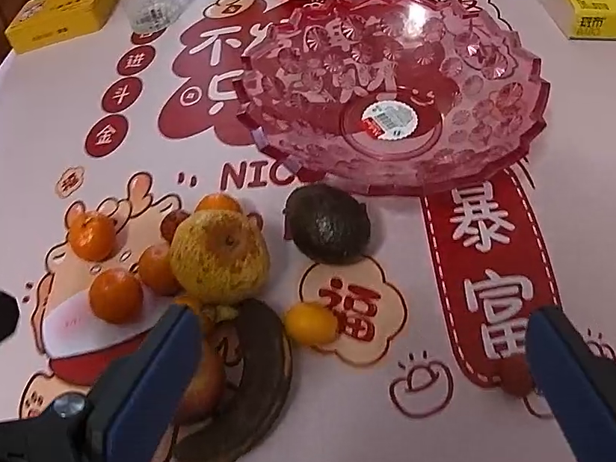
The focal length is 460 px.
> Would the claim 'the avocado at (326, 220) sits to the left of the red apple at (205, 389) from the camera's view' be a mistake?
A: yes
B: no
A
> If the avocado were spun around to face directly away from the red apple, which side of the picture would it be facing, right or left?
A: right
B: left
A
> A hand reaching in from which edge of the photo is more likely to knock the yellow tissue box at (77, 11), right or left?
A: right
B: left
B
